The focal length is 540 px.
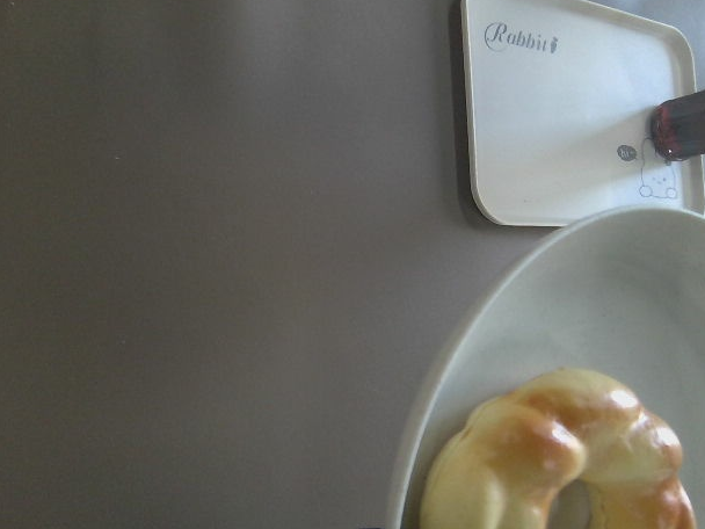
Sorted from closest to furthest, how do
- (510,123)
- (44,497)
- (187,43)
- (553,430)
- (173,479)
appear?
(553,430)
(44,497)
(173,479)
(187,43)
(510,123)

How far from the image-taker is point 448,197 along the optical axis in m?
0.448

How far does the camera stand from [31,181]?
318 mm

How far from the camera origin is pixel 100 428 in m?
0.322

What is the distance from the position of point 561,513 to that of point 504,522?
41 mm

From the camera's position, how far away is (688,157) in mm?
564

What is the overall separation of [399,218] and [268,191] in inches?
4.22

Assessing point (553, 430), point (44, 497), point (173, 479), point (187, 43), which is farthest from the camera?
point (187, 43)

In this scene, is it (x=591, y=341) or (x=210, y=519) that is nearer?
(x=591, y=341)

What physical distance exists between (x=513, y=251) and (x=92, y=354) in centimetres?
33.9

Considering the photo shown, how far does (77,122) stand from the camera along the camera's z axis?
0.332m

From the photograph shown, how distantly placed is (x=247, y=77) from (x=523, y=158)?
0.252 metres

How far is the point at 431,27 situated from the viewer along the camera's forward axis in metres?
0.456

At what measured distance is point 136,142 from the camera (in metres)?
0.346

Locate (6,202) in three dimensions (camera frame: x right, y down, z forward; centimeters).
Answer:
(-20.1, -3.6, 31.2)

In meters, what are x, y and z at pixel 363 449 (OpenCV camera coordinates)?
(0.008, 0.136, 0.395)

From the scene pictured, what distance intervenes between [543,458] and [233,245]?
10.24 inches

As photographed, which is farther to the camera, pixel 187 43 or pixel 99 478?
pixel 187 43

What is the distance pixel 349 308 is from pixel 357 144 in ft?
0.412

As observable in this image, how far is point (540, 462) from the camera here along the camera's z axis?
0.156 metres

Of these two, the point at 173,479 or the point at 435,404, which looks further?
the point at 173,479

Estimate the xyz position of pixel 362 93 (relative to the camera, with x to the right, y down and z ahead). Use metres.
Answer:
(0.008, -0.133, 0.421)

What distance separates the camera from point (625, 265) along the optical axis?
0.197 meters
